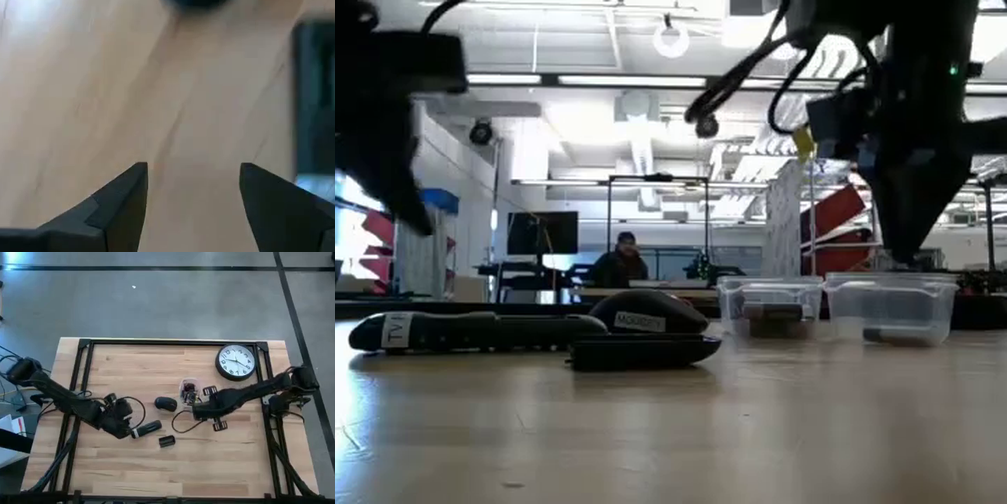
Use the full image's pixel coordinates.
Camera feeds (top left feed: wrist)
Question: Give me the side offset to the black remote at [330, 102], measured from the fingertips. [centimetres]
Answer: right 9.0

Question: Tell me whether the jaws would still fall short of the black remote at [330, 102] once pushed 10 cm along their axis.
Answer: No.

